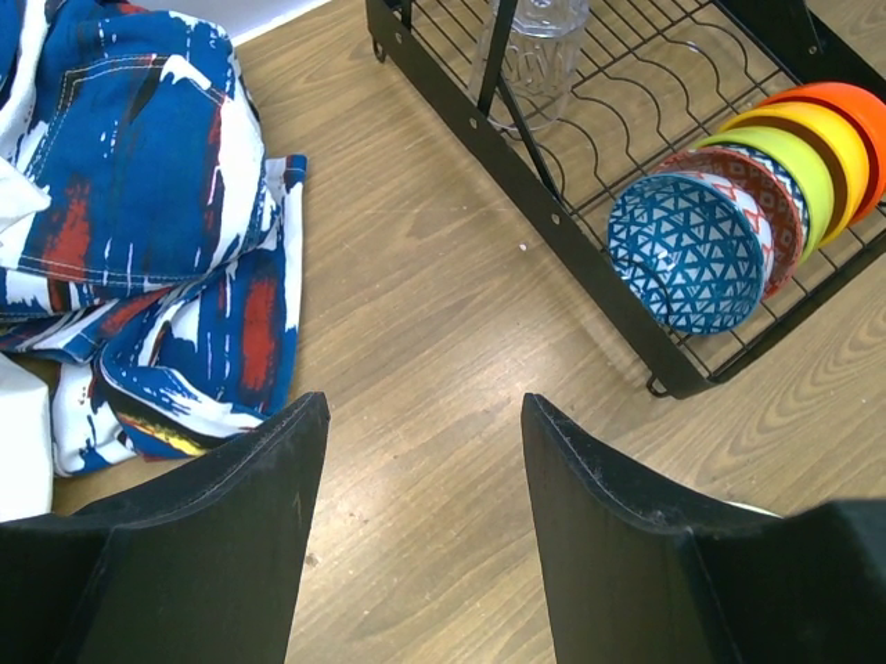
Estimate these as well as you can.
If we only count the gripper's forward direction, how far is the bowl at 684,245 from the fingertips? Something like 21.0 cm.
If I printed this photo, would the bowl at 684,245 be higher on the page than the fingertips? Yes.
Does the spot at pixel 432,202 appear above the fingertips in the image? Yes.
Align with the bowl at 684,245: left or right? right
